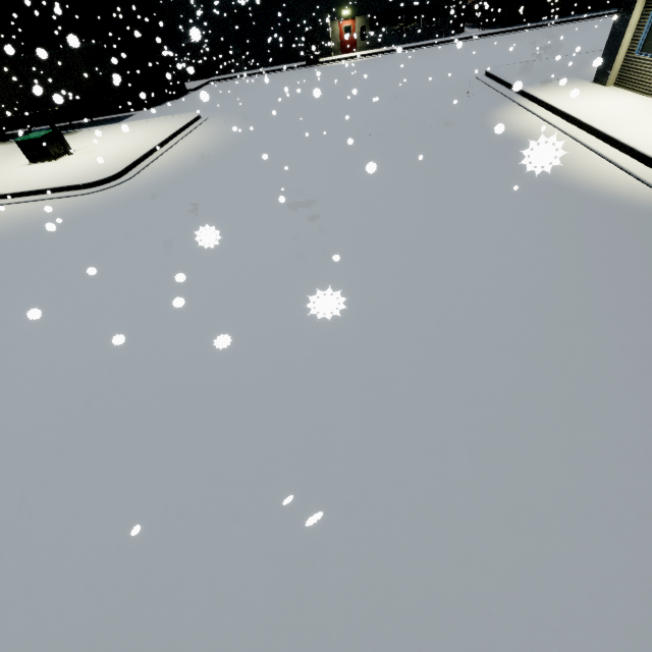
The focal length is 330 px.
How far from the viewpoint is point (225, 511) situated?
3.36 metres

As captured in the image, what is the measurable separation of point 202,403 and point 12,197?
14167mm

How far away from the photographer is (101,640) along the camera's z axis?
108 inches

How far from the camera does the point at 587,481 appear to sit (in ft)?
10.2

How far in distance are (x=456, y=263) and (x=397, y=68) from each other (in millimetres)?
23169

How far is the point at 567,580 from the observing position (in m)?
2.62

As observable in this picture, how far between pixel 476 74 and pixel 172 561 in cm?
2292

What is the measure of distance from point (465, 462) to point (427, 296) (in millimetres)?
2676

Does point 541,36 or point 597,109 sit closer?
point 597,109

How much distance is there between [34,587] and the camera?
10.2ft

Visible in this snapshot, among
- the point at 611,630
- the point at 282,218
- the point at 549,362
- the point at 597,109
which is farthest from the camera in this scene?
the point at 597,109

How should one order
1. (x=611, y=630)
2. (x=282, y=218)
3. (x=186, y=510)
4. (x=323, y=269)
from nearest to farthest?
1. (x=611, y=630)
2. (x=186, y=510)
3. (x=323, y=269)
4. (x=282, y=218)

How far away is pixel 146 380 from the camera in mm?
4809

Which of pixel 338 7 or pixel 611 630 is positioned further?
pixel 338 7

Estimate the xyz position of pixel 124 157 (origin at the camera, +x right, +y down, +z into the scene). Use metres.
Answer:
(-8.46, -7.09, 13.70)

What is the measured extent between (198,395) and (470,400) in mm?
3513

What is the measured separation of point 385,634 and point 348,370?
262cm

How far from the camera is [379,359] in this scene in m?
4.50

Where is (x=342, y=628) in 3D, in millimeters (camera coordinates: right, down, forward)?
(134, 2414, 2605)

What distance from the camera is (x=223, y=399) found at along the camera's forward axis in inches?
172

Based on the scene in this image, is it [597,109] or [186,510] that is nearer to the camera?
[186,510]

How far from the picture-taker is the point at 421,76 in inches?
742

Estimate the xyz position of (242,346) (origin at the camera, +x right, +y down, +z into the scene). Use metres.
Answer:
(-1.28, 0.32, 5.03)
